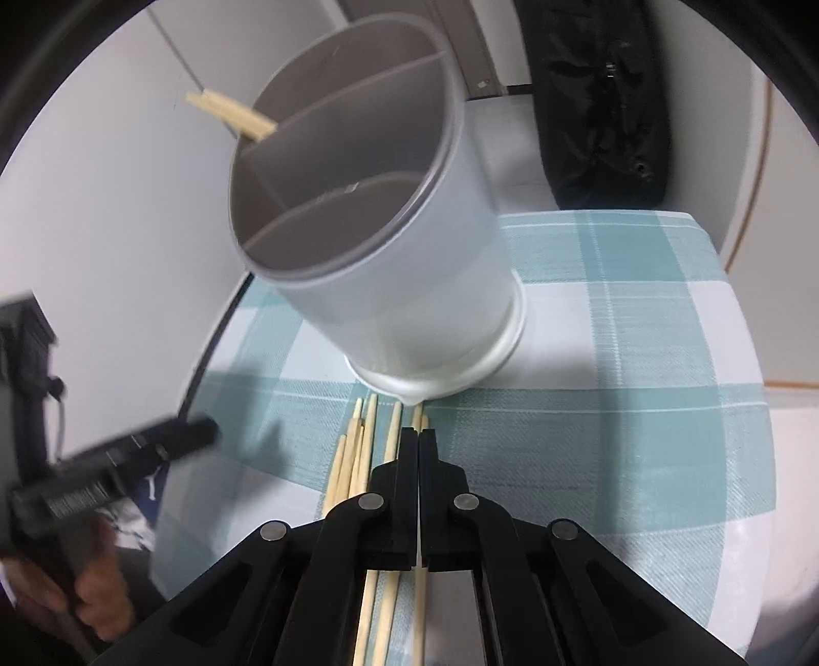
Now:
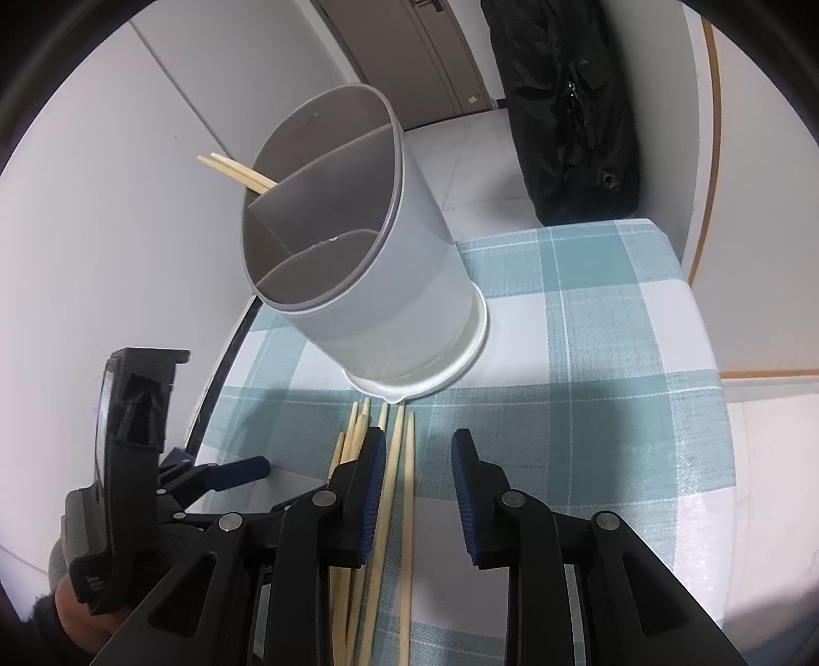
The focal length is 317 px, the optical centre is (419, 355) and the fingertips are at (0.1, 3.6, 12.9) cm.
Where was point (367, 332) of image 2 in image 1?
[386, 315]
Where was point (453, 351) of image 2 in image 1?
[486, 344]
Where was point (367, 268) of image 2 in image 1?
[397, 232]
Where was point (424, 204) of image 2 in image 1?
[472, 162]
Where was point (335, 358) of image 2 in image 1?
[338, 344]
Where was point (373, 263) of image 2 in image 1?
[407, 226]
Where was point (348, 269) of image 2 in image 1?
[368, 231]
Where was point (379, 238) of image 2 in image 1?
[417, 195]
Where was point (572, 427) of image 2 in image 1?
[623, 441]
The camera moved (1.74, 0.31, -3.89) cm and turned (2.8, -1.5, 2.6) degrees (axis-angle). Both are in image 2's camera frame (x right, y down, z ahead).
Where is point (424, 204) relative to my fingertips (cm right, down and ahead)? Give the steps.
In image 1: (472, 162)
Lens distortion: too large to triangulate
Estimated depth ≈ 13.6 cm
Right of the camera ≈ 0.2 cm
Down from the camera ≈ -7.1 cm
Offset = (right, down, depth) - fingertips = (0.2, -7.1, 13.6) - (0.1, 3.6, 12.9) = (0.1, -10.7, 0.7) cm
Between the fingers? no
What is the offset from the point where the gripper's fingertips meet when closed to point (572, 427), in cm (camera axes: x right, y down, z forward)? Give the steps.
In image 1: (623, 441)
Lens distortion: too large to triangulate
Estimated depth ≈ 15.8 cm
Right of the camera ≈ 8.5 cm
Down from the camera ≈ 4.0 cm
Offset = (right, down, depth) - fingertips = (8.5, 4.0, 15.8) - (0.1, 3.6, 12.9) = (8.4, 0.4, 2.9) cm
Between the fingers? no
